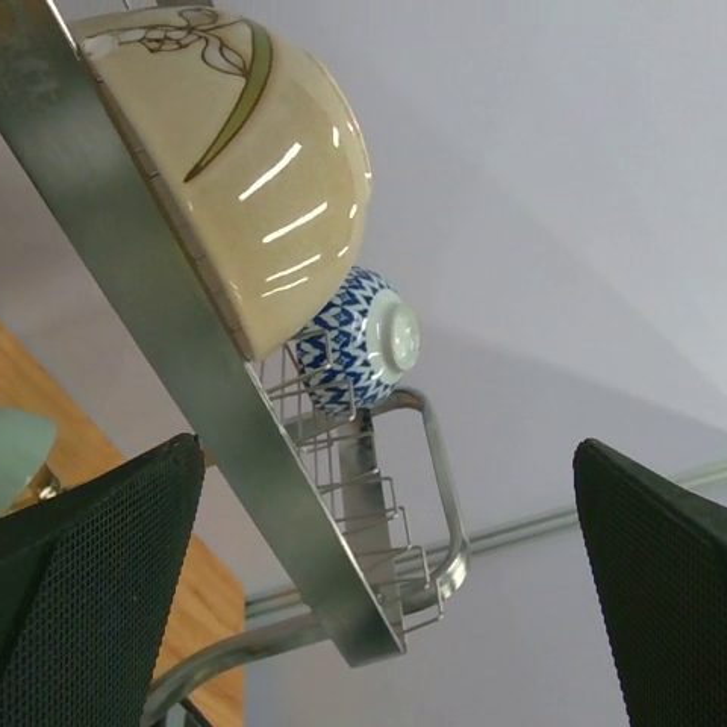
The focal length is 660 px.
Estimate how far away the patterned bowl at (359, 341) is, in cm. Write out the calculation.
True size ≈ 9.7 cm
Opposite edges: (314, 403), (399, 296)
Apparent size = √((399 - 314)² + (403 - 296)²) = 137 px
Distance = focal length × true size / apparent size = 660 × 9.7 / 137 = 46.7 cm
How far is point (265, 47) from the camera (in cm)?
18.2
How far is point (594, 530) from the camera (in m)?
0.132
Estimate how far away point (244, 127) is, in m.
0.169
